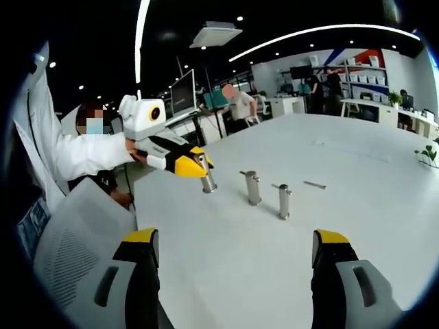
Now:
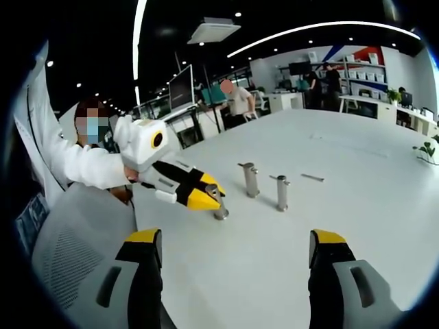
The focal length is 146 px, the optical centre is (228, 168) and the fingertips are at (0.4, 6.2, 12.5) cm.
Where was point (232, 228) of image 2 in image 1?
[233, 234]
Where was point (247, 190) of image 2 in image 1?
[249, 197]
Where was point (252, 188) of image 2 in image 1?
[254, 195]
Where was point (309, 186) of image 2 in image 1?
[311, 193]
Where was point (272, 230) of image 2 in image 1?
[274, 238]
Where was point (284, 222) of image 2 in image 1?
[286, 230]
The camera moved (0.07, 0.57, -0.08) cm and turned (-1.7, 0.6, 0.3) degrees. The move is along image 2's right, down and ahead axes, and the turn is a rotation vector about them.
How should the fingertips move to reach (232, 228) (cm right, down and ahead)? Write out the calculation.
In image 1: (233, 234)
Lens distortion: small
Without the rotation = (233, 234) rotated by (1.7, -0.6, -0.3) degrees = (232, 229)
Shift in y = 229 - 228 = 1 px, too small to triangulate
Depth ≈ 21.5 cm
Right of the camera ≈ 0.6 cm
Down from the camera ≈ 9.5 cm
From the fingertips = (right, down, depth) - fingertips = (0.6, 9.5, 21.5) - (0.4, 6.2, 12.5) = (0.2, 3.3, 9.0) cm
Between the fingers? no
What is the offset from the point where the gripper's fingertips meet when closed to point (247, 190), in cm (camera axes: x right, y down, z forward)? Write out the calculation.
In image 1: (249, 197)
Lens distortion: small
Without the rotation = (249, 197) rotated by (1.7, -0.6, -0.3) degrees = (247, 192)
Shift in y = 192 - 190 = 2 px, too small to triangulate
Depth ≈ 26.7 cm
Right of the camera ≈ 3.7 cm
Down from the camera ≈ 4.1 cm
From the fingertips = (right, down, depth) - fingertips = (3.7, 4.1, 26.7) - (0.4, 6.2, 12.5) = (3.3, -2.1, 14.2) cm
Between the fingers? no
